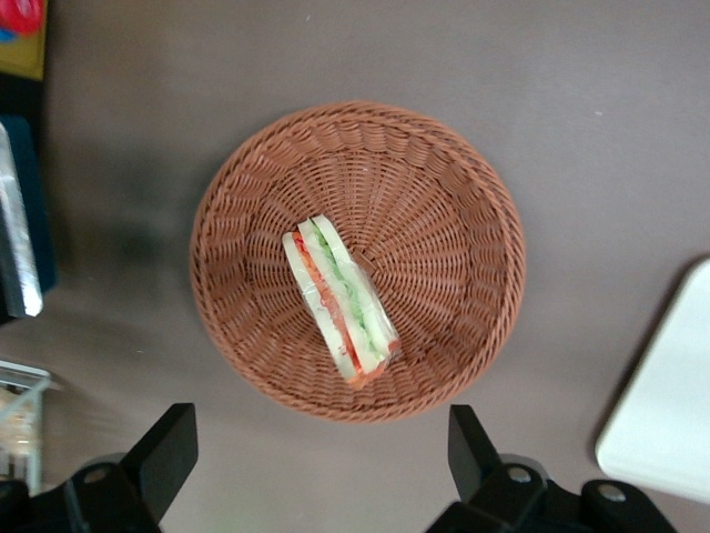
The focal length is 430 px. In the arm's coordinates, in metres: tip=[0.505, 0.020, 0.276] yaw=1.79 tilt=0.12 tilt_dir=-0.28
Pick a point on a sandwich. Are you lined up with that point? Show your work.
Sandwich: at (338, 294)
Where the gripper would land: (356, 267)
Error right in the picture ≈ -0.013 m
Error up in the picture ≈ -0.018 m
Picture right, in the arm's axes = (cos(yaw), sin(yaw)) = (cos(1.79), sin(1.79)) = (-0.217, 0.976)
Picture up, in the arm's axes = (-sin(yaw), cos(yaw)) = (-0.976, -0.217)
Move = error right · picture right + error up · picture up = -0.013 · (-0.217, 0.976) + (-0.018) · (-0.976, -0.217) = (0.020, -0.009) m
New position = tip + move = (0.505, 0.020) + (0.020, -0.009) = (0.525, 0.011) m
Distance to move = √(0.020² + (-0.009)²) = 0.022 m
Lined up (within 0.02 m)? 0.022 ≥ 0.02, so no
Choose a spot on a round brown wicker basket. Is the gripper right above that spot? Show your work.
Round brown wicker basket: at (466, 212)
Where the gripper would land: (356, 267)
Error right in the picture ≈ 0.098 m
Error up in the picture ≈ 0.039 m
Picture right, in the arm's axes = (cos(yaw), sin(yaw)) = (cos(1.79), sin(1.79)) = (-0.217, 0.976)
Picture up, in the arm's axes = (-sin(yaw), cos(yaw)) = (-0.976, -0.217)
Move = error right · picture right + error up · picture up = 0.098 · (-0.217, 0.976) + 0.039 · (-0.976, -0.217) = (-0.059, 0.087) m
New position = tip + move = (0.505, 0.020) + (-0.059, 0.087) = (0.446, 0.107) m
Distance to move = √((-0.059)² + 0.087²) = 0.105 m
Lined up (within 0.02 m)? 0.105 ≥ 0.02, so no
